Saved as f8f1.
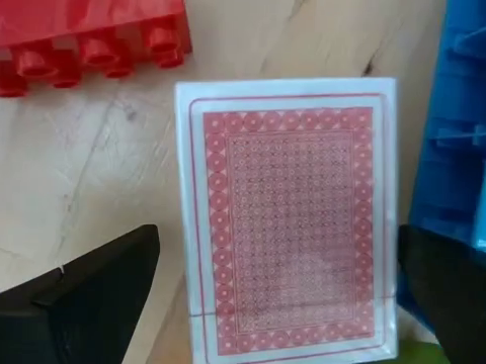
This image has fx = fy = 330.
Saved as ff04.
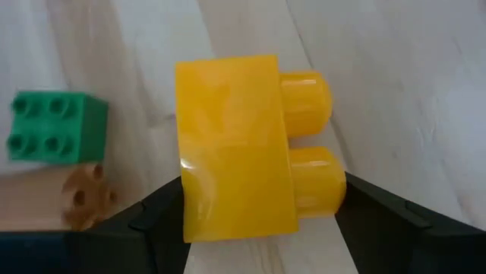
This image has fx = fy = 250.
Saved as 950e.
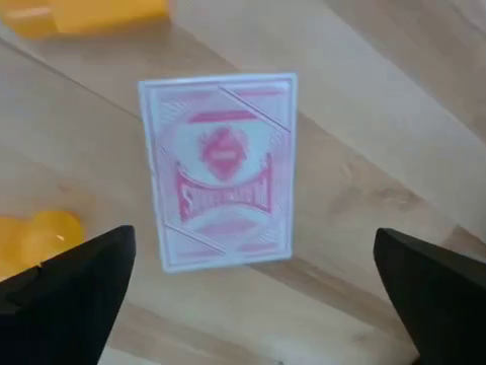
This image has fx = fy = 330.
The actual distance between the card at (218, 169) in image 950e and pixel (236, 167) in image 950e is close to 8 mm.
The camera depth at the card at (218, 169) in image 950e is 147 mm.
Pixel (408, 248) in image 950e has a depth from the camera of 92 mm.
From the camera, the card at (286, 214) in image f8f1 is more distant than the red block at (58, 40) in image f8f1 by 21 mm.
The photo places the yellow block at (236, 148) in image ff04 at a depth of 85 mm.
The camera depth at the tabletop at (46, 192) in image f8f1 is 112 mm.
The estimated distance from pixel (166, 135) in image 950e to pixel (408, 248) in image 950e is 98 mm.
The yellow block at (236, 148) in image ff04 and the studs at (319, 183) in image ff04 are 31 mm apart.
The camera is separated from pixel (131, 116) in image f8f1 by 112 mm.
